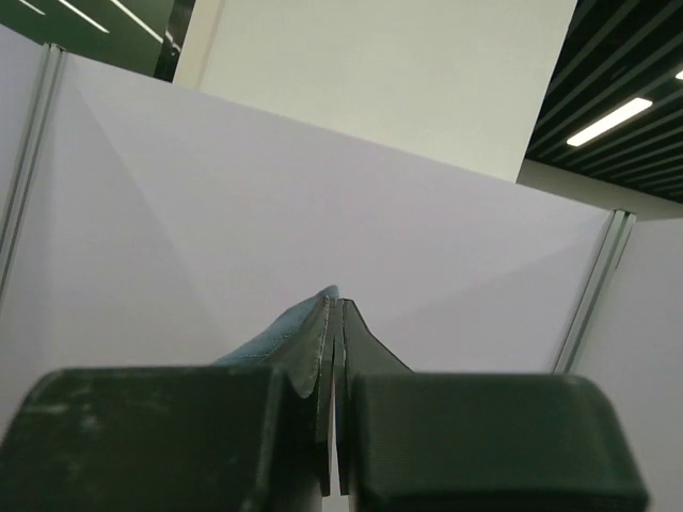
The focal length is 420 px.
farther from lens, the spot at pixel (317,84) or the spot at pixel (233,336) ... spot at pixel (317,84)
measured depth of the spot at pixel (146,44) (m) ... 2.848
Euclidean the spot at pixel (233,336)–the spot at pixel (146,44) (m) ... 2.782
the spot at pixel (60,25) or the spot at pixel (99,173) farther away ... spot at pixel (60,25)
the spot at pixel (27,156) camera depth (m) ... 0.921
